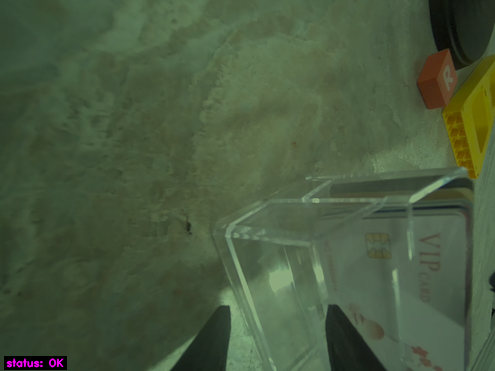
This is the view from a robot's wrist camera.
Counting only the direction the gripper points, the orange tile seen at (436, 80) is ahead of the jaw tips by 13.1 centimeters.
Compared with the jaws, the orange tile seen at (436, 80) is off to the right.
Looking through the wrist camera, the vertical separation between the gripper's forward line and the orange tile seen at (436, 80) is 8.8 centimeters up.
